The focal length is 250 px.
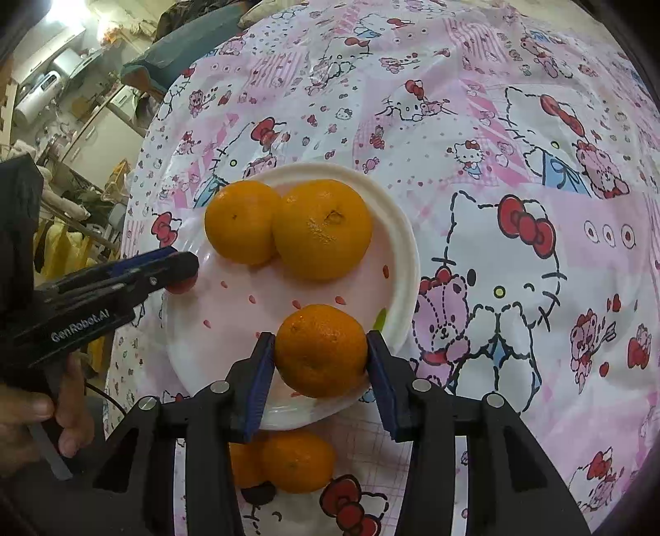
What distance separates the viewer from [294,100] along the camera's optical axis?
0.871ft

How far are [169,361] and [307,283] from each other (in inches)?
5.85

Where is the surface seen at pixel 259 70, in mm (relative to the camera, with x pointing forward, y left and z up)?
(309, 99, 334)

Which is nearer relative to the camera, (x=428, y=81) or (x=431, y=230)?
(x=431, y=230)

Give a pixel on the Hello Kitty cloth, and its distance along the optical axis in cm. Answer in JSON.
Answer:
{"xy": [516, 165], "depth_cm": 13.1}

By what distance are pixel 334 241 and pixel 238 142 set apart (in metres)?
0.219

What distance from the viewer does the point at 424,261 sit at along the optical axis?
0.146 metres

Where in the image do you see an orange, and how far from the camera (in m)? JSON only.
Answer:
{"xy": [321, 351], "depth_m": 0.099}

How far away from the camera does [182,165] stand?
276 millimetres

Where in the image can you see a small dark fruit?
(258,493)

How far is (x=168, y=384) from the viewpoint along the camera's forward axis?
189 mm

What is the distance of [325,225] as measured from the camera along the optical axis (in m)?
0.139

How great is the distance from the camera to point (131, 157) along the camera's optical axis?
170.9cm

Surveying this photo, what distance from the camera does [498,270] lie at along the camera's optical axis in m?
0.120

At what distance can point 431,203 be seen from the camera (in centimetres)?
15.4

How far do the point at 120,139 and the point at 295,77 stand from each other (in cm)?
239.9

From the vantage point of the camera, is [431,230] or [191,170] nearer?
[431,230]

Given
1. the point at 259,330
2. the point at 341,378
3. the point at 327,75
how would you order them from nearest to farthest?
1. the point at 341,378
2. the point at 259,330
3. the point at 327,75

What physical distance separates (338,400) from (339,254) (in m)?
0.080

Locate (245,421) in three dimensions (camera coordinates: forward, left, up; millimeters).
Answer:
(63, 22, -43)
